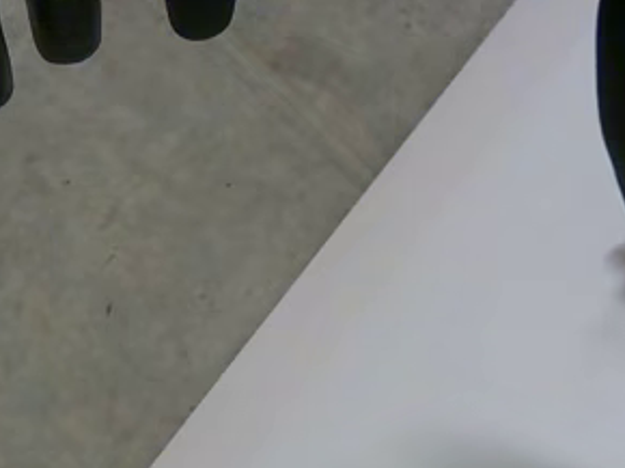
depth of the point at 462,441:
32.4 cm
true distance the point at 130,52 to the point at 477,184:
28.0 cm
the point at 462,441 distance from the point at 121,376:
36.2 cm
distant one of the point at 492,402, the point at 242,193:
the point at 242,193
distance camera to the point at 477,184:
50.0 cm
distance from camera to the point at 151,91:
63.4 cm
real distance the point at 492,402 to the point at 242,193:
36.4 cm
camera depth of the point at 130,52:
62.9 cm
